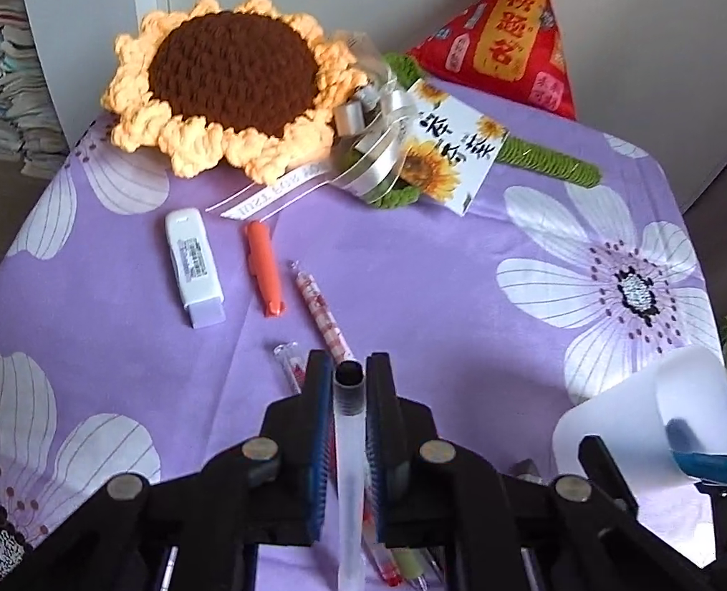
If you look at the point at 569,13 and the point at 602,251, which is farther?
the point at 569,13

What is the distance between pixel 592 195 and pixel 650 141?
44.2 centimetres

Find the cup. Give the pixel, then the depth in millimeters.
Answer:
[660, 423], 157 millimeters

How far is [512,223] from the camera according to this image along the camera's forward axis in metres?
0.319

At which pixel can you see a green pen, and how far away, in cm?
(410, 567), 19.0 cm

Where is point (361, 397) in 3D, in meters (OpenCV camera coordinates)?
(-0.001, 0.029, 0.121)

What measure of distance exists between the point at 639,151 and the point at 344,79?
0.355m

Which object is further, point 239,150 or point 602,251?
point 602,251

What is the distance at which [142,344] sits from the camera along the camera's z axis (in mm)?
226

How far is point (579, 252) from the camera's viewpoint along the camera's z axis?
0.317 metres

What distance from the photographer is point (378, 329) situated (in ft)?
0.845

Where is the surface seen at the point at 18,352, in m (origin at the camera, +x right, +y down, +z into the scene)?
(-0.206, 0.040, 0.203)

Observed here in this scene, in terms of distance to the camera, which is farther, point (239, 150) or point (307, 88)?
point (307, 88)

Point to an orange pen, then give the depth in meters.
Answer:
(263, 266), 0.254 meters

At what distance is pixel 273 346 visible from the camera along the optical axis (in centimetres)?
24.1

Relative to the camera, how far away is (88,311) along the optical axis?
0.227 m

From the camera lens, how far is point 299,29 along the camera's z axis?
314 millimetres

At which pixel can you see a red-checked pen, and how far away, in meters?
(321, 309), 0.248 meters

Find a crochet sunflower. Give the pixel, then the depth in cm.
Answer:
[230, 80], 25.1 cm

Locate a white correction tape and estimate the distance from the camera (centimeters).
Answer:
(195,266), 23.8 centimeters

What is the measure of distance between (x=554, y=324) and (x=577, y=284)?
47 millimetres

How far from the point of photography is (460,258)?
11.56 inches

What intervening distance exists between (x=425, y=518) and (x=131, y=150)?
268 mm
